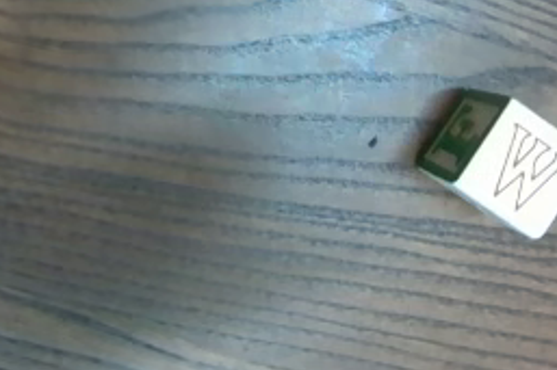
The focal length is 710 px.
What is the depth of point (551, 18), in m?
0.225
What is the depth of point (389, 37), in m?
0.221
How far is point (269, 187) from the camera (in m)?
0.220
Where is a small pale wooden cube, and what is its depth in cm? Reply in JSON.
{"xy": [501, 159], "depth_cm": 19.5}
